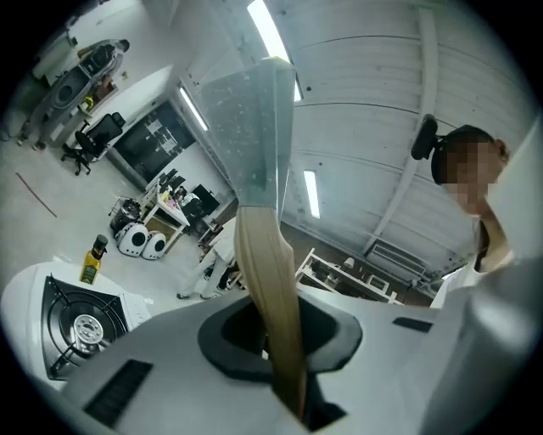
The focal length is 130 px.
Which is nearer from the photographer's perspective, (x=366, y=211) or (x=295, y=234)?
(x=366, y=211)

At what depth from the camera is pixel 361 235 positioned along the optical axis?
263.2 cm

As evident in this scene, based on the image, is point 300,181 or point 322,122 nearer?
point 322,122

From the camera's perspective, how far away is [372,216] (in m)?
2.028

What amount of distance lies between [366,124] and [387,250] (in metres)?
2.285

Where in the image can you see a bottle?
(91, 260)

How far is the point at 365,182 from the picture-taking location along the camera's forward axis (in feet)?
5.427

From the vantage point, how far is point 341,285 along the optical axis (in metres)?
2.402

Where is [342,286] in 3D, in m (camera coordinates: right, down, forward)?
(1.476, 1.415, 2.388)

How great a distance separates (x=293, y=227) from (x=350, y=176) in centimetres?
250.0

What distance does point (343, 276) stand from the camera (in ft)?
7.654

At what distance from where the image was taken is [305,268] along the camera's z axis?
2699mm

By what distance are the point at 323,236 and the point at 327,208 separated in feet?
3.154

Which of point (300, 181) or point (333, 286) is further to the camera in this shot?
point (300, 181)

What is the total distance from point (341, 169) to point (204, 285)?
10.190 ft

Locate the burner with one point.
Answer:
(86, 327)

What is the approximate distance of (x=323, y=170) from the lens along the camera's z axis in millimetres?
2054

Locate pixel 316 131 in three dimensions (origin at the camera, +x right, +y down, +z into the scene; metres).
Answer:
(0.606, -1.294, 1.566)

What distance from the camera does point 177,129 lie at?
3.141m
